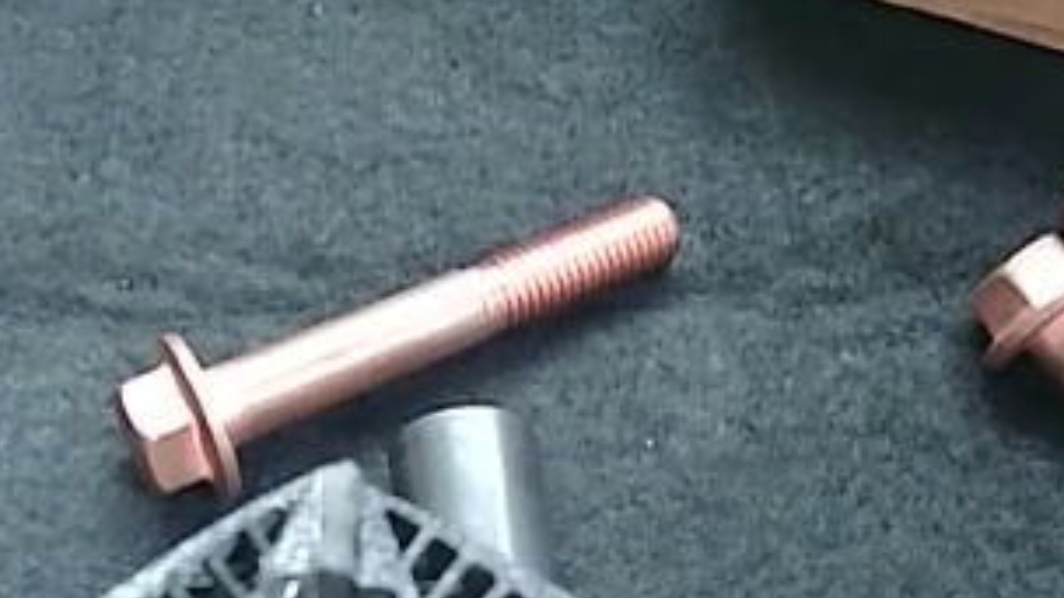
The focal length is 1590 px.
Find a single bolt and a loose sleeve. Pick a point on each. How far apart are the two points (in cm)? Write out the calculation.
Single bolt: at (397, 344), depth ≈ 18.2 cm
Loose sleeve: at (481, 477), depth ≈ 17.8 cm
Gap in the image plane ≈ 1.8 cm
Depth gap = 18.2 − 17.8 = 0.4 cm
Distance = √(gap in the image plane² + depth gap²) = √(1.8² + 0.4²) = 1.8 cm
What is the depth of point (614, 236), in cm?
19.4
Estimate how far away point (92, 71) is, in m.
0.199
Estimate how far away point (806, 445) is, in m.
0.193
